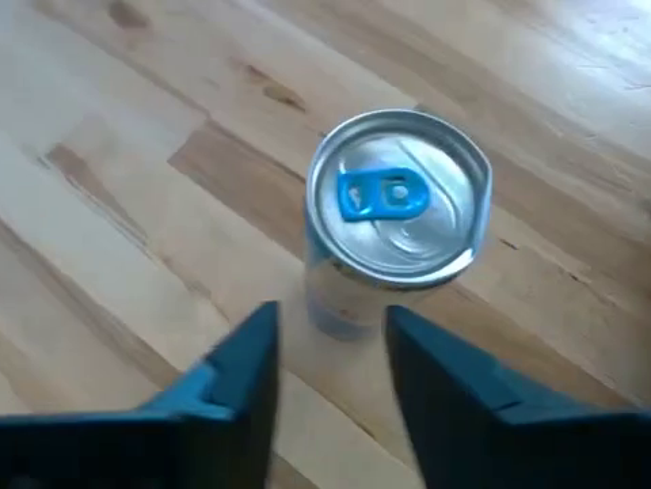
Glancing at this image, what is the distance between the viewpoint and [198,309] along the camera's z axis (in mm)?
242

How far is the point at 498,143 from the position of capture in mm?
283

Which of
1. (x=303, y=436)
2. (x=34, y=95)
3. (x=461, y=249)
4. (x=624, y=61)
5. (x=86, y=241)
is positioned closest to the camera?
(x=461, y=249)

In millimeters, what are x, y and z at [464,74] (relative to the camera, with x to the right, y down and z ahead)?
(93, -114, 299)

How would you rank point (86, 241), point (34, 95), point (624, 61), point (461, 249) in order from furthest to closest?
point (624, 61), point (34, 95), point (86, 241), point (461, 249)

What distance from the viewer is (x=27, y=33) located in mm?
296

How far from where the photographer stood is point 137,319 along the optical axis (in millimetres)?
239

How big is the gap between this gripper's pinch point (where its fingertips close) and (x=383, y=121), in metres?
0.063

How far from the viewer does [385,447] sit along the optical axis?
0.224 metres

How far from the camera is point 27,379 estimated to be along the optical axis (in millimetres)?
226

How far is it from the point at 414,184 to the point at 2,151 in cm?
27.2

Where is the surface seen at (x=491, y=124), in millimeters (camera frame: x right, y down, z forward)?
(106, -77, 287)

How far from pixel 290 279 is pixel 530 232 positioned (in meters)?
0.144

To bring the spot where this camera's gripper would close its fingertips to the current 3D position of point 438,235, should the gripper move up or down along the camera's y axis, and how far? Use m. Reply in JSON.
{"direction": "up", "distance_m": 0.022}

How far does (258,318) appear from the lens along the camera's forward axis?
0.090m

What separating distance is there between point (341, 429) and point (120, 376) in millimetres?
121

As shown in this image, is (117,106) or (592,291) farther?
(117,106)

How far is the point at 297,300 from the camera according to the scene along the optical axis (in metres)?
0.246

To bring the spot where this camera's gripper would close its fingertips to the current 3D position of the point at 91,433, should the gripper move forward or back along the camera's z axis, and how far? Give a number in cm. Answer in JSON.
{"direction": "back", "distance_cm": 7.7}

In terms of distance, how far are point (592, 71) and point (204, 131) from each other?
0.262 meters

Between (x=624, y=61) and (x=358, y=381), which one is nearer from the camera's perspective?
(x=358, y=381)

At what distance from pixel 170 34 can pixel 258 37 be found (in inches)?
2.44

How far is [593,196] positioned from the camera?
273 millimetres

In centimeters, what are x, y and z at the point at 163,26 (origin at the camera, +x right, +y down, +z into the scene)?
(-11.4, -15.3, 30.2)

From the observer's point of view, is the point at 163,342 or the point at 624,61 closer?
the point at 163,342

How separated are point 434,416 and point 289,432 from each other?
6.57 inches

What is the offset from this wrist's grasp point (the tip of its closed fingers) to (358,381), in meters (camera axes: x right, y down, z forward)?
(0.013, 0.053, 0.124)
